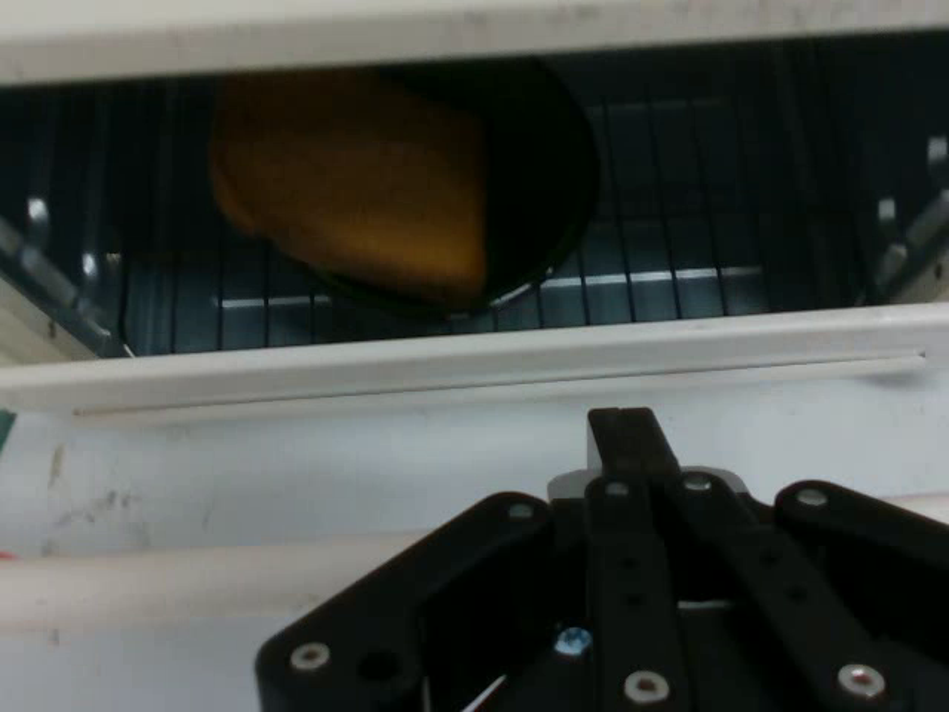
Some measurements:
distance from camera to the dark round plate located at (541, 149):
44.9 cm.
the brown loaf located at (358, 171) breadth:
13.3 cm.
